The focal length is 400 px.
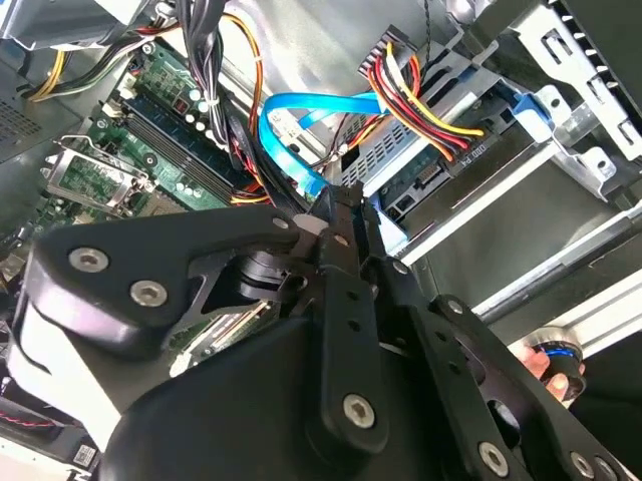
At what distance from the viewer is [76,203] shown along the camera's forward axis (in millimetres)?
345

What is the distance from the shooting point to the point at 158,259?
0.255 feet

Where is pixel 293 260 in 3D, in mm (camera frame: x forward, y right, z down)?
(111, -7, 6)

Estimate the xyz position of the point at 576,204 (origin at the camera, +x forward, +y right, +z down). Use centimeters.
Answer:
(20.4, 13.3, -1.8)

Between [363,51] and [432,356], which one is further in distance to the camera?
[363,51]

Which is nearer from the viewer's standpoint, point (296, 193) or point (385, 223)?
point (385, 223)

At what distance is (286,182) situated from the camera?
0.869ft

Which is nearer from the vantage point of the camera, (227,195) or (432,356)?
(432,356)

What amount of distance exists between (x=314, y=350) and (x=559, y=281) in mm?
151

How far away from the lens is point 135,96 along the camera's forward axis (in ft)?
0.928

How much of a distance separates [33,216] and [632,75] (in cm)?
43.3

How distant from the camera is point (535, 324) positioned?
0.191 metres

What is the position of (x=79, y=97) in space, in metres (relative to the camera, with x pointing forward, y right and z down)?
(0.308, -0.187, -0.110)

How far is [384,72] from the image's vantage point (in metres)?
0.166

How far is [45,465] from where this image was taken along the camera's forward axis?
28.6 cm

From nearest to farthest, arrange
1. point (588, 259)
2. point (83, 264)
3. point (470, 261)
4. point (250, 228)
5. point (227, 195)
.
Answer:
1. point (83, 264)
2. point (250, 228)
3. point (588, 259)
4. point (470, 261)
5. point (227, 195)

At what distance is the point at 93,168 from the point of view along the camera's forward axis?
33.1cm

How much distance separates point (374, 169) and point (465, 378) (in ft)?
0.423

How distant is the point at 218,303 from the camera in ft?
0.334

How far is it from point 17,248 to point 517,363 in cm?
42.1

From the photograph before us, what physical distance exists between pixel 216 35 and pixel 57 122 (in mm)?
163

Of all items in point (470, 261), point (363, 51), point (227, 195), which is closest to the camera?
point (470, 261)

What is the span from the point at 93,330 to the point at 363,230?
94 millimetres
